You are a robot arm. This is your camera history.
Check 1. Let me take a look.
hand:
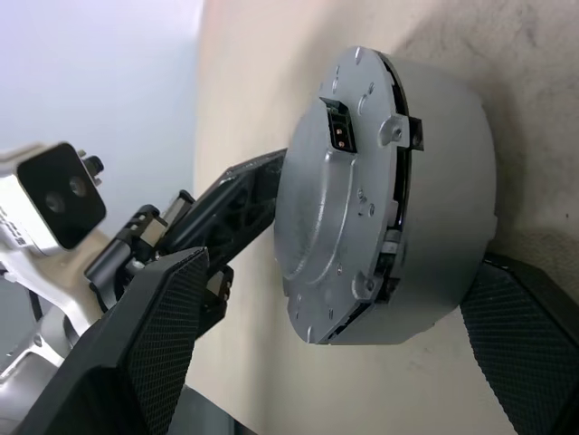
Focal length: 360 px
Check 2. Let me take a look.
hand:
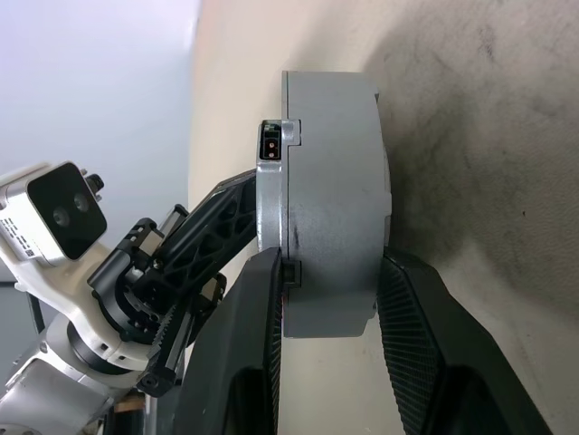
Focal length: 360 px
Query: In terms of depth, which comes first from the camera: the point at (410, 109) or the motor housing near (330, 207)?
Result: Looks like the motor housing near (330, 207).
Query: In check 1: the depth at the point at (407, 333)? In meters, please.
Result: I'd estimate 0.091 metres.
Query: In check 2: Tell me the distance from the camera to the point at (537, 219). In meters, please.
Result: It's about 0.081 metres away.
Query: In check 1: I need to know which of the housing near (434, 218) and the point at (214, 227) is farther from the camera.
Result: The point at (214, 227) lies farther out.
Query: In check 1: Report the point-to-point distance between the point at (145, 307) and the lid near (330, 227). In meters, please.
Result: About 0.048 metres, straight-line.
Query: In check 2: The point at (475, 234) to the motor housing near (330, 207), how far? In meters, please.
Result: 0.041 metres
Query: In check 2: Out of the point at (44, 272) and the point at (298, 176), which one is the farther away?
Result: Looks like the point at (44, 272).
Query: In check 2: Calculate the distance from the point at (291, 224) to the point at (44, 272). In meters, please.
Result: ~0.125 metres
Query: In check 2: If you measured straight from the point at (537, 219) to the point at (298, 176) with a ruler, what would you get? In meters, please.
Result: Straight line: 0.056 metres.
